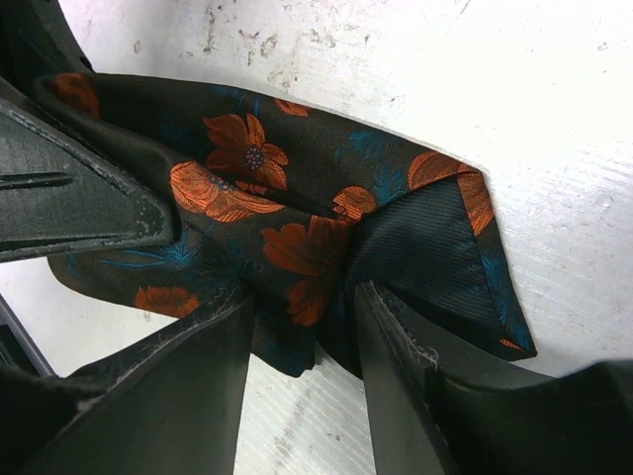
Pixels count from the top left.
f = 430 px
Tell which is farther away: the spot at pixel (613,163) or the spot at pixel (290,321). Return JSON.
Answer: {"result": "spot at pixel (290,321)"}
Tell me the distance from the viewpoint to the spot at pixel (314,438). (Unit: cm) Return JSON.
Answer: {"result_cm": 17.1}
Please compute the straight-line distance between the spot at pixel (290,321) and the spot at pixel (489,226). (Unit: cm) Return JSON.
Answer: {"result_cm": 7.0}
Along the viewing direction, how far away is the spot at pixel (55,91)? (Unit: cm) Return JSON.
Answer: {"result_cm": 14.0}
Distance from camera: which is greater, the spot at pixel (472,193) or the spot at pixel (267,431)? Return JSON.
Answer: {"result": "spot at pixel (267,431)"}
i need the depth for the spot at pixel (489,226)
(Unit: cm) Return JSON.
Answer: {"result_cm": 12.7}
